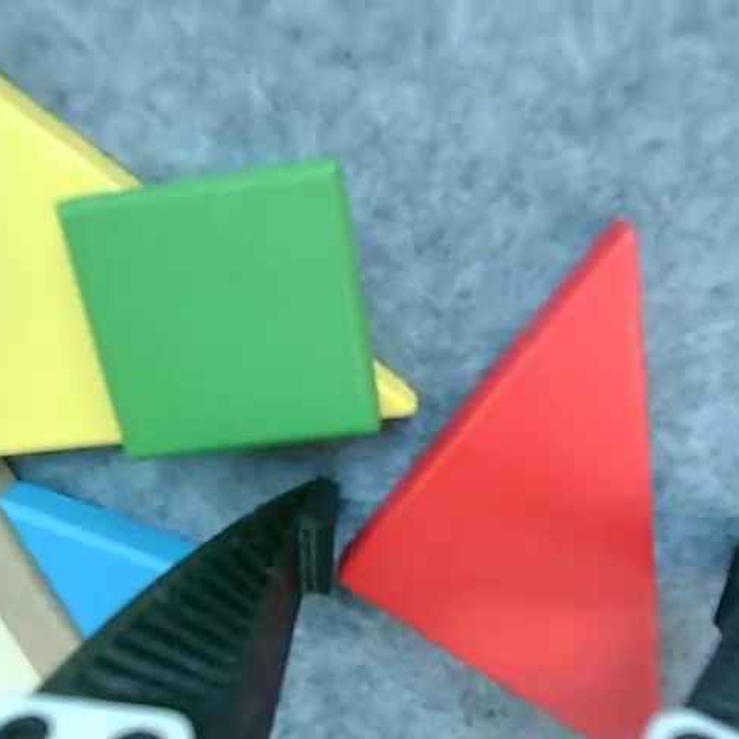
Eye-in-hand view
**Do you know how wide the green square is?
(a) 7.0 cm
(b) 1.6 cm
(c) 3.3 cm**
c

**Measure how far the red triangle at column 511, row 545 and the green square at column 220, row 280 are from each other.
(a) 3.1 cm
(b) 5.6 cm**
b

